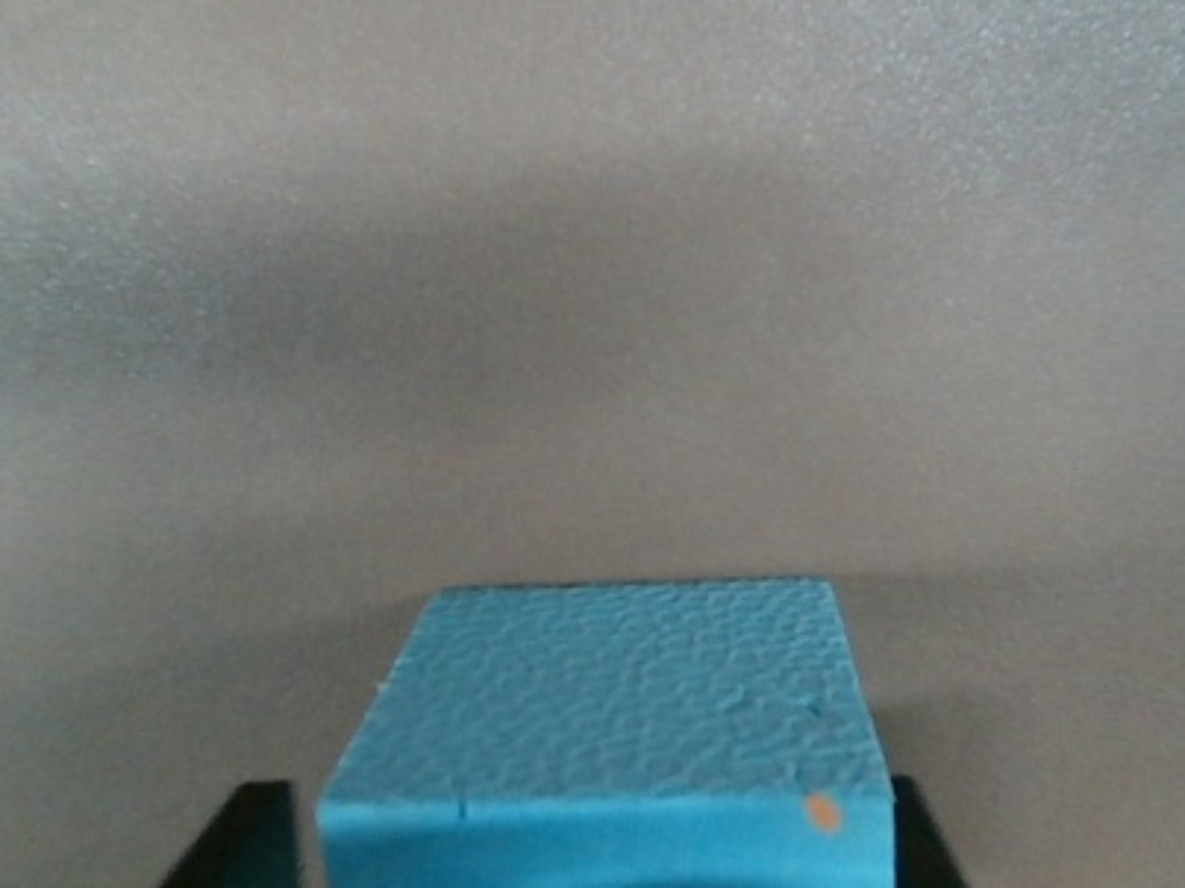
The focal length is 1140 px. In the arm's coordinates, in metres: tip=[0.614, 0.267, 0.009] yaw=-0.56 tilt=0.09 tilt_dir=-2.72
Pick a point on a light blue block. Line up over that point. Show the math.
Light blue block: pixel (610, 863)
Where the gripper would land: (579, 806)
Error right in the picture ≈ 0.009 m
Error up in the picture ≈ 0.023 m (measured parallel to the ground, though from here the point appears below the landing spot)
Picture right, in the arm's axes = (cos(yaw), sin(yaw)) = (cos(-0.56), sin(-0.56)) = (0.847, -0.531)
Picture up, in the arm's axes = (-sin(yaw), cos(yaw)) = (0.531, 0.847)
Move = error right * picture right + error up * picture up = 0.009 * (0.847, -0.531) + 0.023 * (0.531, 0.847) = (0.020, 0.015) m
Goal = tip + move = (0.614, 0.267) + (0.020, 0.015) = (0.634, 0.282) m
Length of the move = sqrt(0.020^2 + 0.015^2) = 0.025 m
Lined up before the move (within 0.02 m)? 0.025 >= 0.02, so no
